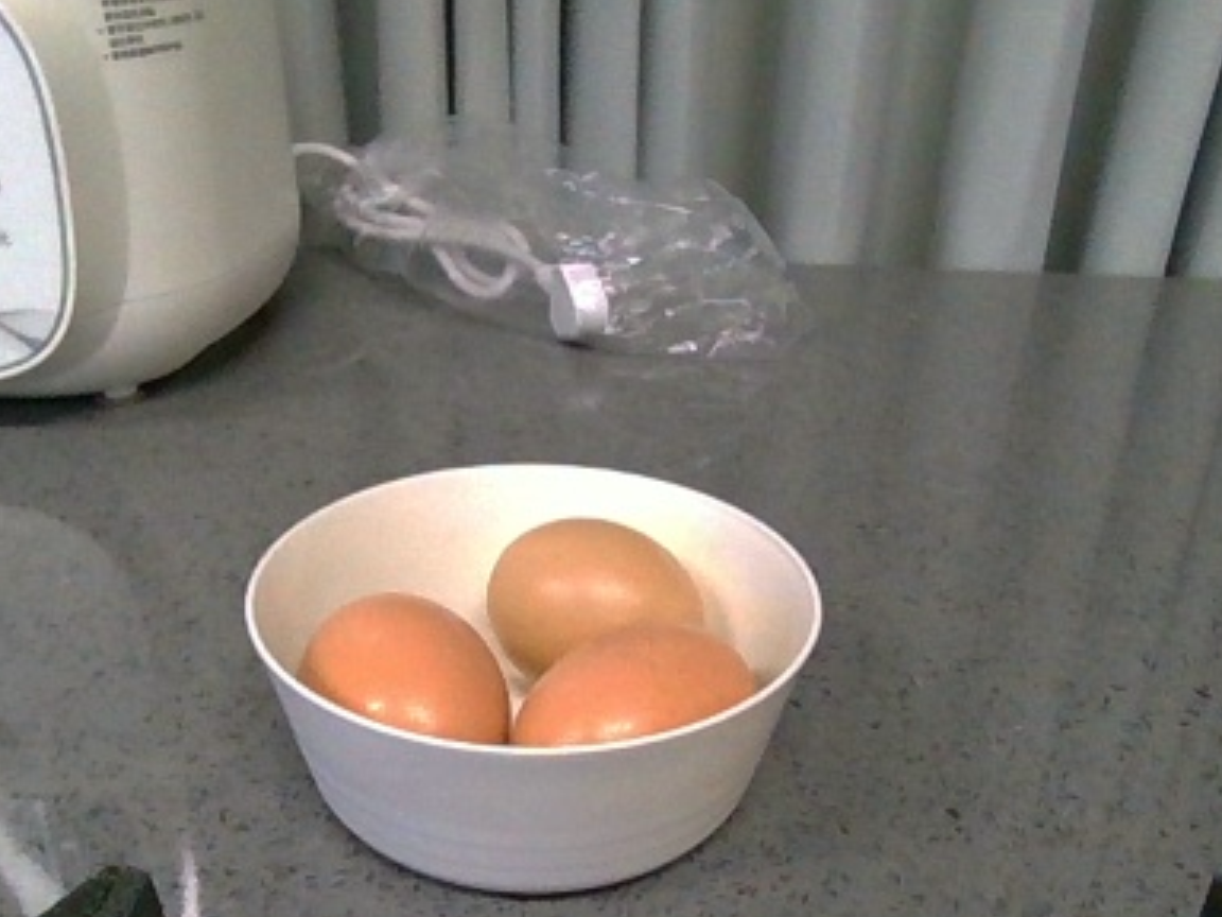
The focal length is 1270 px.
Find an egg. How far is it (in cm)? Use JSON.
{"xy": [393, 657], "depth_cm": 25.3}
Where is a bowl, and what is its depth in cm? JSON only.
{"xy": [482, 816], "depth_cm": 23.3}
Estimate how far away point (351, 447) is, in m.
0.46
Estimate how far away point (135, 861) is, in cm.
26.1
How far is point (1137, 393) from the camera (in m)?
0.53
